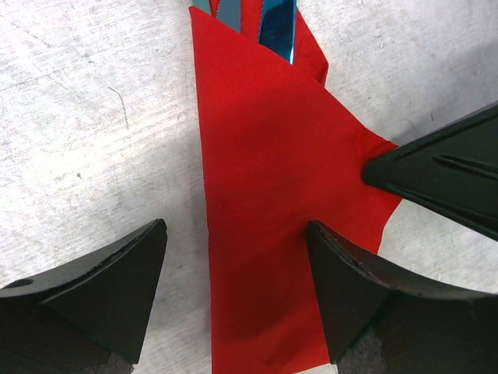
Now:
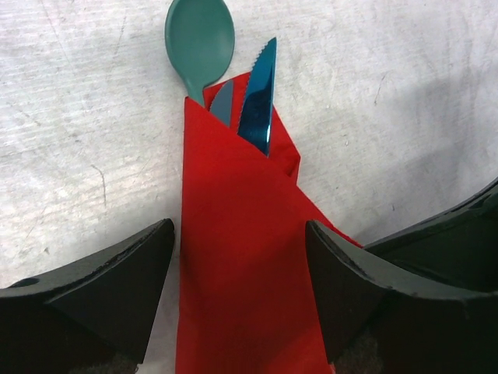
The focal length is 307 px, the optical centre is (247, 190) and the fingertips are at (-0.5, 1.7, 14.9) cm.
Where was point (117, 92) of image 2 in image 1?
[124, 2]
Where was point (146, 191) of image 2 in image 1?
[167, 111]
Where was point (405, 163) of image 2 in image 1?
[449, 65]
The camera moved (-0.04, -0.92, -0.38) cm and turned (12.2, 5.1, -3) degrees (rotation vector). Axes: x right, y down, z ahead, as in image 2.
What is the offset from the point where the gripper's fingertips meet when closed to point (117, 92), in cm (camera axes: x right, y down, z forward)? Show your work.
Match in image 1: (124, 2)
Lens distortion: small
Corrected for the turn = (124, 2) rotated by (-12.2, -5.1, 3) degrees = (113, 71)
Disparity in y = 71 − 92 = -21 px
Pixels from centre = 71 − 190 = -119 px
Depth = (focal length × move down − pixels from centre × move ahead) / disparity = (307 × (-0.92) − (-119) × (-0.38)) / (-21) = (-282.44 − 45.22) / (-21) = -327.66 / (-21) = 15.6 cm
Right of the camera = (x − centre x) × depth / focal length = (117 − 247) × 15.6 / 307 = -6.6 cm
Down from the camera = (y − centre y) × depth / focal length = (92 − 190) × 15.6 / 307 = -5.0 cm
From the fingertips = (right, down, depth) − fingertips = (-6.6, -5.0, 15.6) − (-0.5, 1.7, 14.9) = (-6.1, -6.7, 0.7) cm
Would the fingertips close on that exact spot? no
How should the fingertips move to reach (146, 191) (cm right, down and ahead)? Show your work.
Match in image 1: (167, 111)
Lens distortion: small
Corrected for the turn = (167, 111) rotated by (-12.2, -5.1, 3) degrees = (143, 172)
Disparity in y = 172 − 191 = -19 px
Pixels from centre = 172 − 190 = -18 px
Depth = (focal length × move down − pixels from centre × move ahead) / disparity = (307 × (-0.92) − (-18) × (-0.38)) / (-19) = (-282.44 − 6.84) / (-19) = -289.28 / (-19) = 15.2 cm
Right of the camera = (x − centre x) × depth / focal length = (146 − 247) × 15.2 / 307 = -5.0 cm
Down from the camera = (y − centre y) × depth / focal length = (191 − 190) × 15.2 / 307 = 0.0 cm
From the fingertips = (right, down, depth) − fingertips = (-5.0, 0.0, 15.2) − (-0.5, 1.7, 14.9) = (-4.5, -1.7, 0.3) cm
Would the fingertips close on that exact spot? maybe
